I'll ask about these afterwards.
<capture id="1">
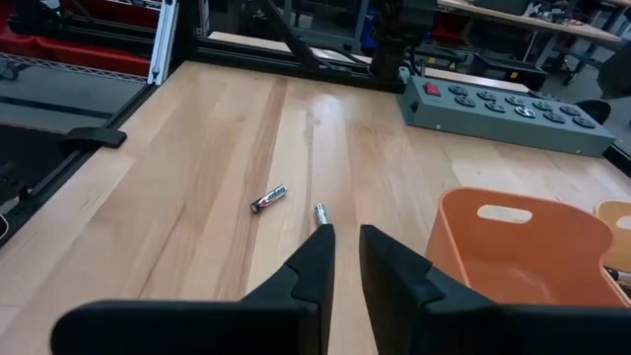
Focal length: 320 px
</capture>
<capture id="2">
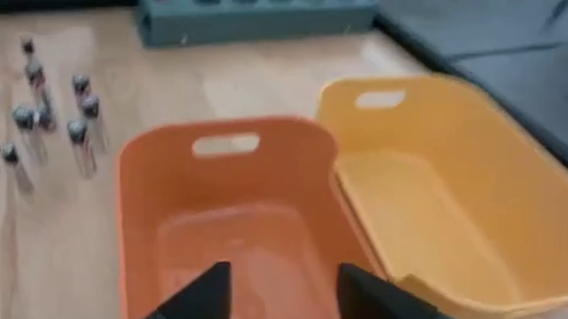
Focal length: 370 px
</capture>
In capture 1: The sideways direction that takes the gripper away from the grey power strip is left.
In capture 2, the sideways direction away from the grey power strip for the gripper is right.
